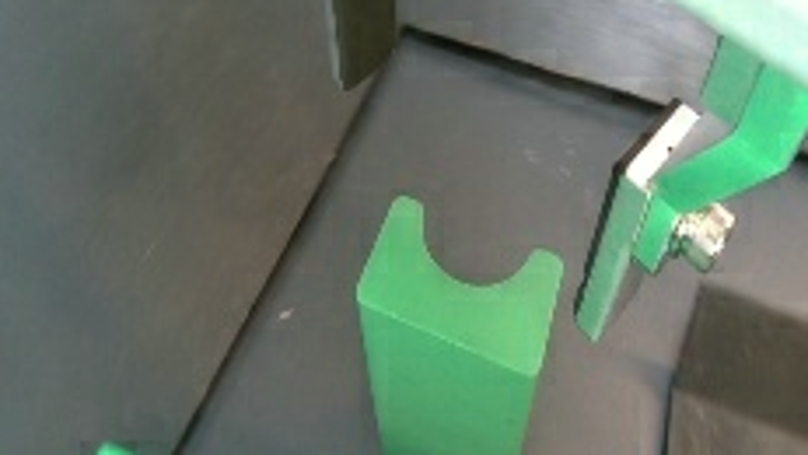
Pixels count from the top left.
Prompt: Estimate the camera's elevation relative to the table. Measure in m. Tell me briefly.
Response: It's 0.241 m up.

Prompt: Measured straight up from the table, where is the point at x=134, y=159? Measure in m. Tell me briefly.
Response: Its height is 0.065 m.

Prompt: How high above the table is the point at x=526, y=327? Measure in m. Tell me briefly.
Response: Its height is 0.100 m.

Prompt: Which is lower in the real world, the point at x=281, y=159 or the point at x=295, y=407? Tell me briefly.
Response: It's the point at x=295, y=407.

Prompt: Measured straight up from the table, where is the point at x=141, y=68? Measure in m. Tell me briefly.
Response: Its height is 0.078 m.

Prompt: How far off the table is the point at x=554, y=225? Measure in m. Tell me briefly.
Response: Its height is 0.000 m.

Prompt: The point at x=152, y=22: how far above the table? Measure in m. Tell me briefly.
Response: Its height is 0.084 m.

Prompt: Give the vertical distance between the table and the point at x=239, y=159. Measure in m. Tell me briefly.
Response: Its height is 0.039 m.

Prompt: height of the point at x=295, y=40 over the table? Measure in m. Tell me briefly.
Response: It's 0.045 m up.

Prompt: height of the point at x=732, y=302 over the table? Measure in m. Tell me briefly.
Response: It's 0.036 m up.

